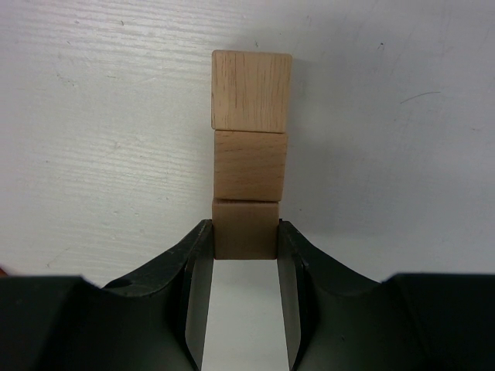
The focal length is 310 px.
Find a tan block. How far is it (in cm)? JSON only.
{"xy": [250, 81], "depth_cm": 11.3}
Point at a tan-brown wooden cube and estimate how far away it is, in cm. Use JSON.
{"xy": [250, 158], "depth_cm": 12.4}
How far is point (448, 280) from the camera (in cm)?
3.4
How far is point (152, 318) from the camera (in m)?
0.056
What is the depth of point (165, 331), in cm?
6.4
